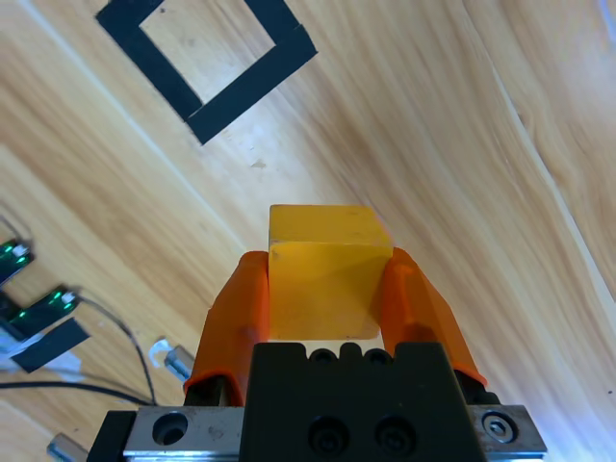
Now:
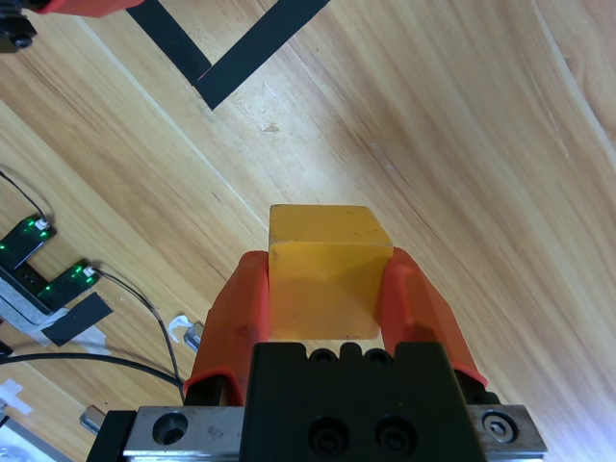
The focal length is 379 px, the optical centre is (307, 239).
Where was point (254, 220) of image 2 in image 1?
[239, 249]
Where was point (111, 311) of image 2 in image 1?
[87, 336]
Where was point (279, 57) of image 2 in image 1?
[268, 100]
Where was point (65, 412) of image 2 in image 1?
[31, 441]
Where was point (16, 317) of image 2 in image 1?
out of view
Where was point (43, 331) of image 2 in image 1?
[13, 358]
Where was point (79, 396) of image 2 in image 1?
[47, 423]
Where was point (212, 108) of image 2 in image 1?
[202, 143]
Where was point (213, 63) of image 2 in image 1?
[205, 102]
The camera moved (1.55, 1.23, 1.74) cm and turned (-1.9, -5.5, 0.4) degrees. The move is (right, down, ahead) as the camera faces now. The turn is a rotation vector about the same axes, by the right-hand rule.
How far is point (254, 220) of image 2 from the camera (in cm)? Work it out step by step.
In image 1: (239, 249)
Lens distortion: small
Without the rotation = (239, 249) rotated by (1.9, 5.5, -0.4) degrees = (276, 237)
Parallax in x = 276 − 254 = 22 px
Pixels from centre = 276 − 307 = -31 px
Depth = (focal length × move right − pixels from centre × move ahead) / parallax = (379 × 1.55 − (-31) × 1.74) / 22 = (587.45 − (-53.94)) / 22 = 641.39 / 22 = 29.2 cm
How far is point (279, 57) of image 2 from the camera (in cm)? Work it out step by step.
In image 1: (268, 100)
Lens distortion: small
Without the rotation = (268, 100) rotated by (1.9, 5.5, -0.4) degrees = (303, 87)
Parallax in y = 87 − 57 = 30 px
Pixels from centre = 87 − 239 = -152 px
Depth = (focal length × move down − pixels from centre × move ahead) / parallax = (379 × 1.23 − (-152) × 1.74) / 30 = (466.17 − (-264.48)) / 30 = 730.65 / 30 = 24.4 cm
